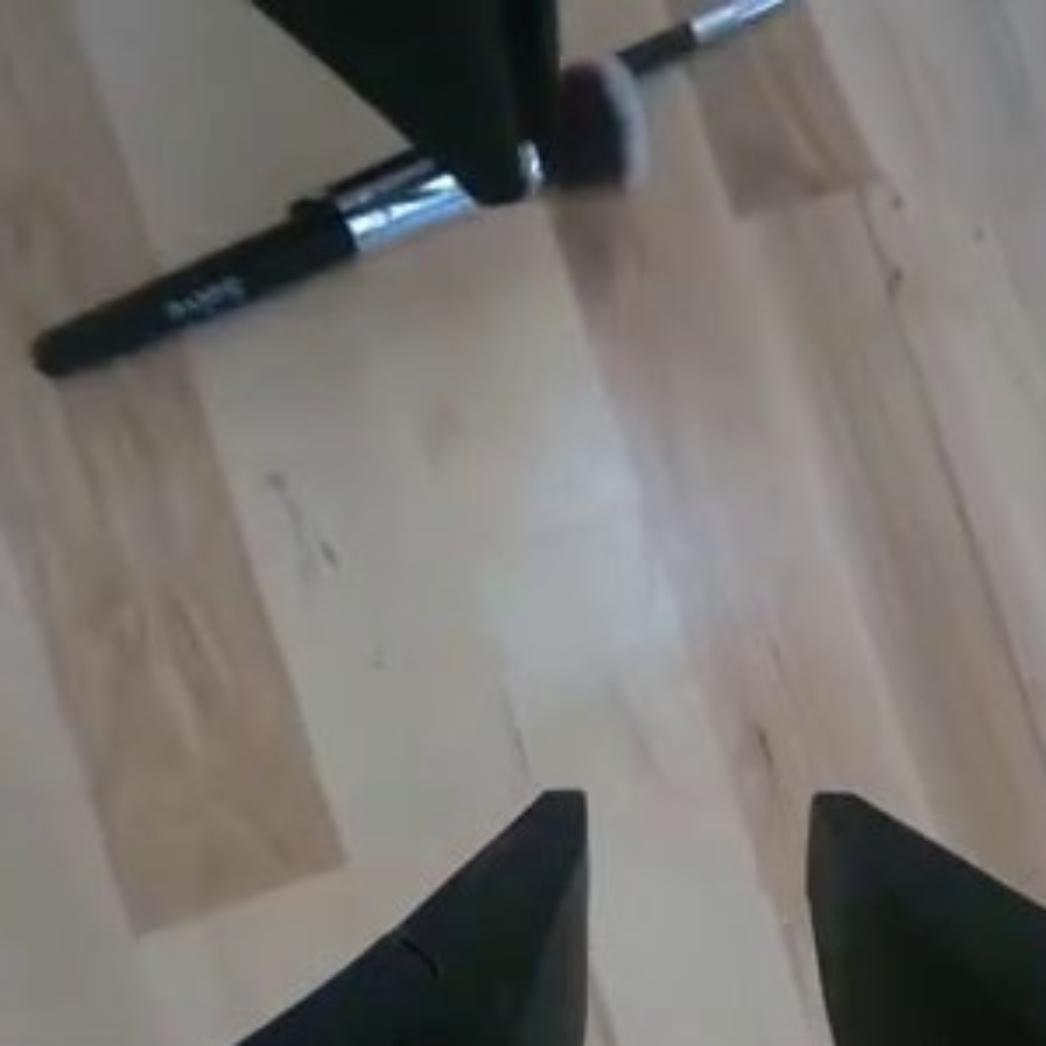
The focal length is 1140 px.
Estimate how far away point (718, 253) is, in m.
0.268
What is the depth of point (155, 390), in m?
0.244
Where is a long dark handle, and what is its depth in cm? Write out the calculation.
Pixel: (302, 246)
Endpoints: (33, 359), (345, 225)
Span in the image = √((345 − 33)² + (359 − 225)²) = 340 px
True span ≈ 7.2 cm
Distance from the camera = focal length × true span / span in the image = 1140 × 7.2 / 340 = 24.1 cm
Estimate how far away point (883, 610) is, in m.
0.270
